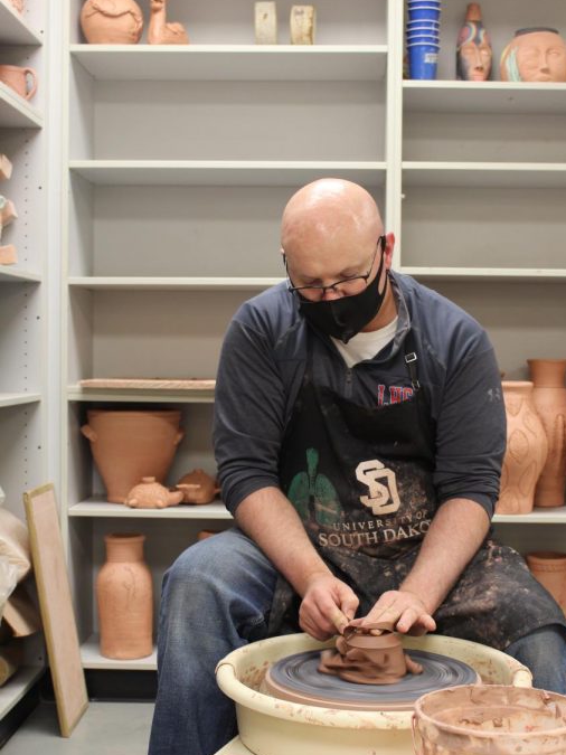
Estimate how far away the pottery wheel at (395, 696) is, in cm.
161.9
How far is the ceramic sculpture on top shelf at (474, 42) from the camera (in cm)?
361.9
